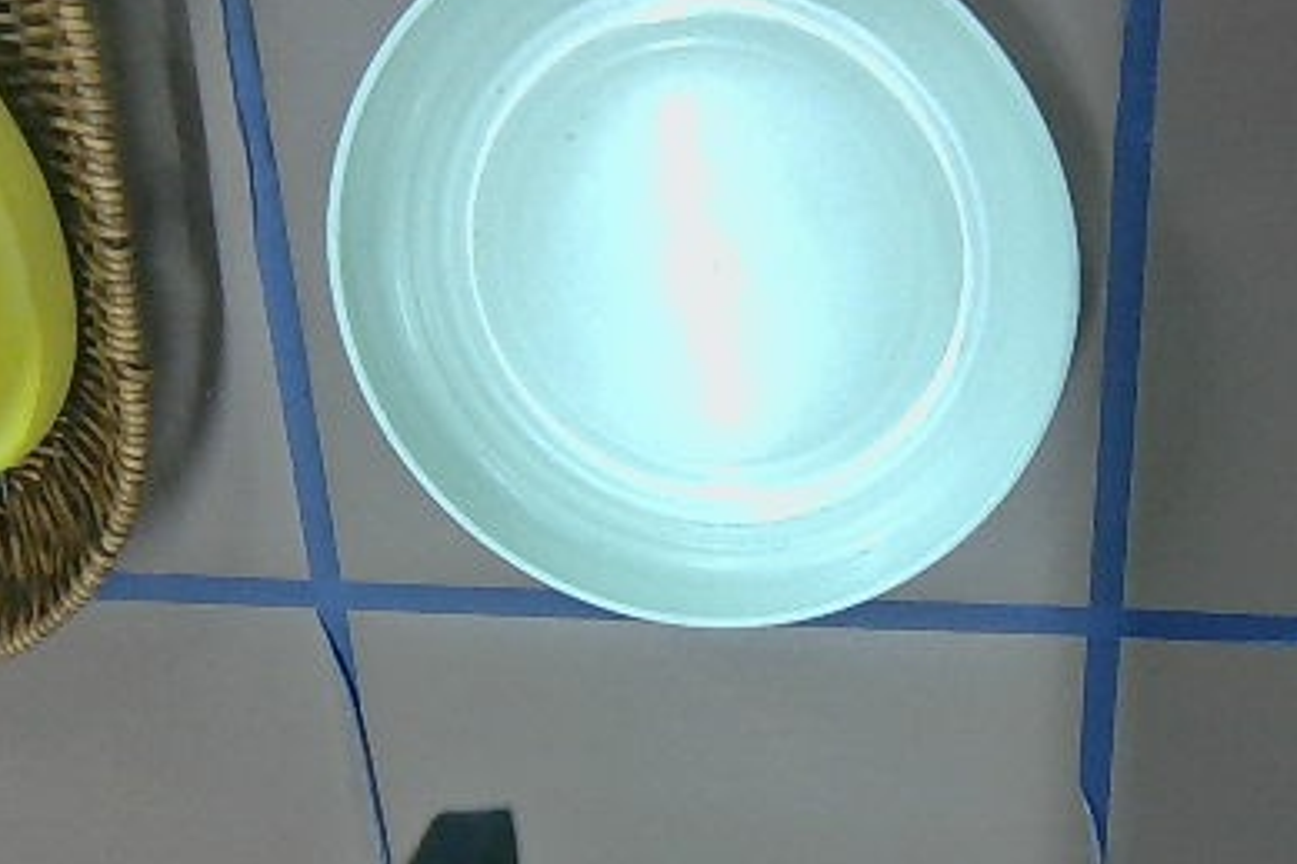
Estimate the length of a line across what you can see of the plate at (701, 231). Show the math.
True size ≈ 19.4 cm
Edge pixels: (331, 256), (1075, 256)
Apparent size = 1075 − 331 = 744 px
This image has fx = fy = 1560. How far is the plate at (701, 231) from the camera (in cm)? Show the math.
Depth = focal length × true size / apparent size = 1560 × 19.4 / 744 = 40.7 cm
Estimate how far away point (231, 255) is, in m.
0.440
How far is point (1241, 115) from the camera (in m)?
0.399
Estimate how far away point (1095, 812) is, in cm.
48.5
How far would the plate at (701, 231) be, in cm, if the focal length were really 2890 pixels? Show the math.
Depth = focal length × true size / apparent size = 2890 × 19.4 / 744 = 75.4 cm
